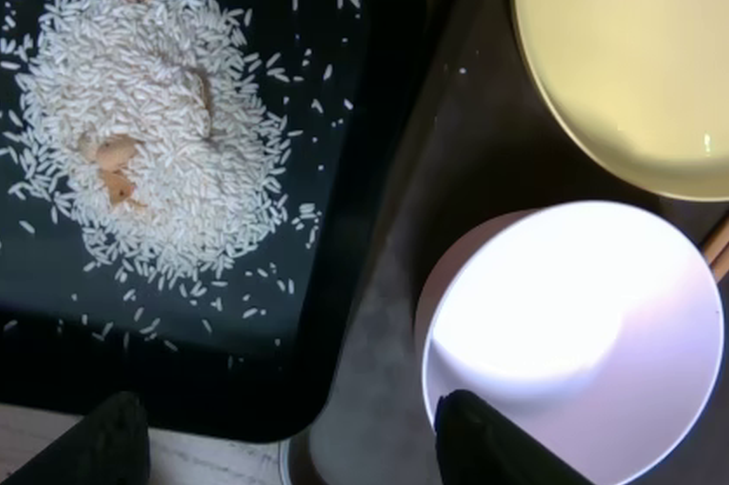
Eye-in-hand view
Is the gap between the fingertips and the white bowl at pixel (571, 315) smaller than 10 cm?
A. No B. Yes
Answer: A. No
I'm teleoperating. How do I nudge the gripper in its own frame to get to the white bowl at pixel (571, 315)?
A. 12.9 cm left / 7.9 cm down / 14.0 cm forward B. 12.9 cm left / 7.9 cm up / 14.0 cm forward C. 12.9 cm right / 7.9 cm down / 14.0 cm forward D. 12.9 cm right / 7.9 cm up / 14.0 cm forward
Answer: C. 12.9 cm right / 7.9 cm down / 14.0 cm forward
